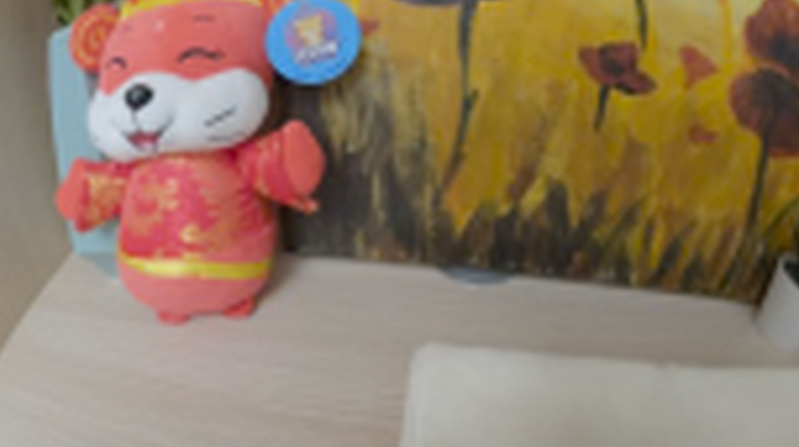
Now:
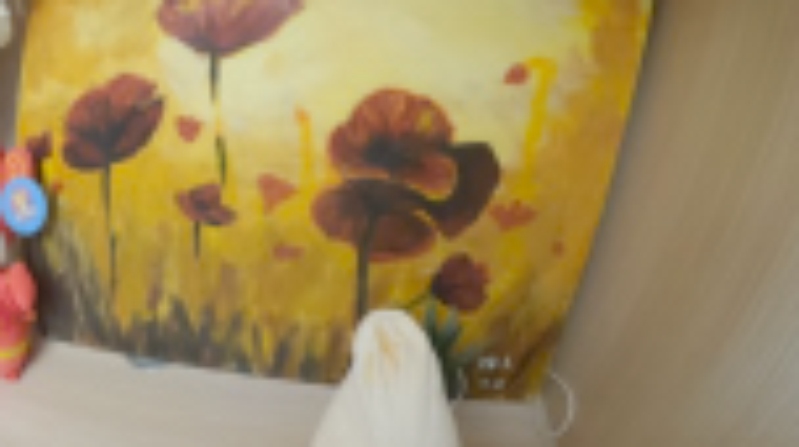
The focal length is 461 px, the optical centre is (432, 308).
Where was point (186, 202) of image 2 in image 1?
[593, 60]
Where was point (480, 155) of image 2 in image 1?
out of view
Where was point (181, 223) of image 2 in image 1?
[583, 85]
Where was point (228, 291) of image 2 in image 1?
[629, 176]
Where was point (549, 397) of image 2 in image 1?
out of view
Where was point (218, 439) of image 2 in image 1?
[623, 361]
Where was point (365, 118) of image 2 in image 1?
[770, 14]
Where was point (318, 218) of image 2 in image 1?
[733, 102]
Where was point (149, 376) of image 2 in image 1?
[484, 292]
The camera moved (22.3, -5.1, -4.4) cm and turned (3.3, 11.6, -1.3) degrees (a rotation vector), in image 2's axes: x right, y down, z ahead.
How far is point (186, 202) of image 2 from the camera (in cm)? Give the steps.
Match in image 1: (593, 60)
Lens distortion: too large to triangulate
Estimated depth: about 29.0 cm
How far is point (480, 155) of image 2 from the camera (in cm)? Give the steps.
Match in image 1: out of view, so can't triangulate
Estimated depth: about 29.4 cm
